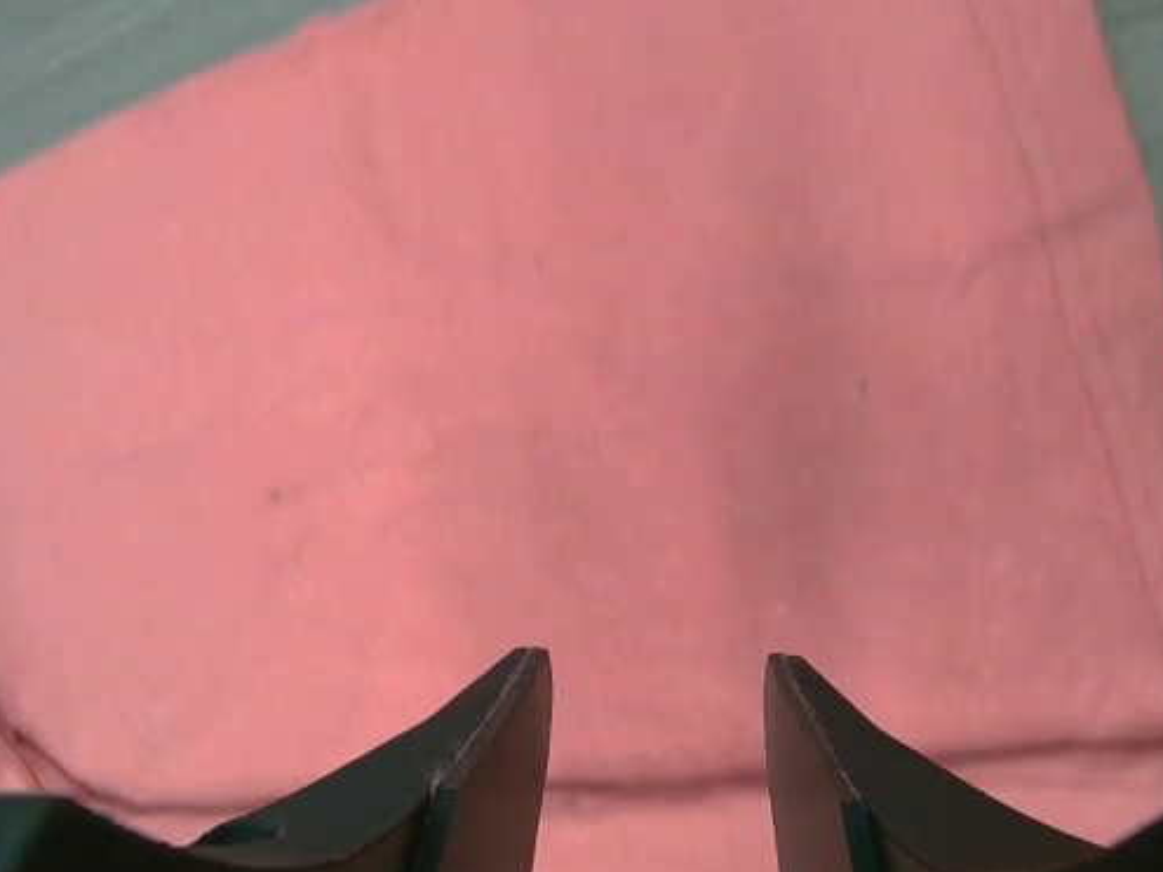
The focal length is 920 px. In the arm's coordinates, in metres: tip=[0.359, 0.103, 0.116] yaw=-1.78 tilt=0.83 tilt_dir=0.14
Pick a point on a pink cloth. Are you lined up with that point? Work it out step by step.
Pink cloth: pixel (677, 339)
Going straight down, the gripper lands at: (788, 591)
Gap right in the picture: about -0.030 m
Gap up in the picture: about 0.065 m
Picture right, in the arm's axes = (cos(yaw), sin(yaw)) = (cos(-1.78), sin(-1.78)) = (-0.208, -0.978)
Picture up, in the arm's axes = (-sin(yaw), cos(yaw)) = (0.978, -0.208)
Move = gap right * picture right + gap up * picture up = -0.030 * (-0.208, -0.978) + 0.065 * (0.978, -0.208) = (0.070, 0.016) m
Target = tip + move = (0.359, 0.103) + (0.070, 0.016) = (0.429, 0.119) m
Length of the move = sqrt(0.070^2 + 0.016^2) = 0.072 m
Lined up (within 0.02 m)? 0.072 >= 0.02, so no
